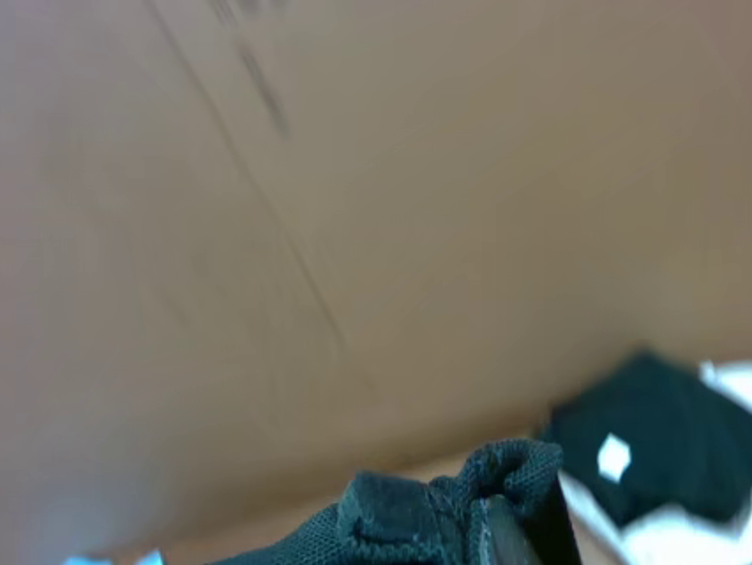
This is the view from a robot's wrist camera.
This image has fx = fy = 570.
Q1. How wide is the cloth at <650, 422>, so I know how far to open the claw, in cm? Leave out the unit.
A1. 22.6

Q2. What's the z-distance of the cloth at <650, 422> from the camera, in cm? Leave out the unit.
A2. 64.4

